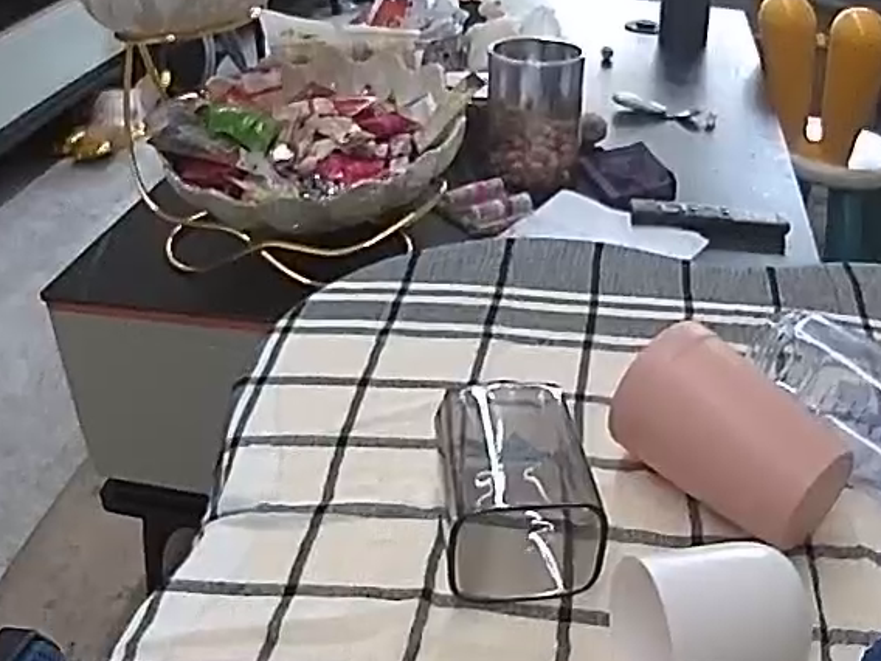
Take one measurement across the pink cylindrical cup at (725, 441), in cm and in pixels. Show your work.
Real size ≈ 6.6 cm
Opposite edges: (688, 494), (769, 381)
Size in pixels = √((769 − 688)² + (494 − 381)²) = 139 px
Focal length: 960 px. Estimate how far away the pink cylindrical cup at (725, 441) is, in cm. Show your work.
Distance = focal length × real size / size in pixels = 960 × 6.6 / 139 = 45.6 cm
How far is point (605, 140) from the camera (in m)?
1.089
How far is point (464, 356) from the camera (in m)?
0.563
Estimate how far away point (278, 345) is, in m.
0.574
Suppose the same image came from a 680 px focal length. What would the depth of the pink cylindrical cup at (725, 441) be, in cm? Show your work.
Distance = focal length × real size / size in pixels = 680 × 6.6 / 139 = 32.3 cm
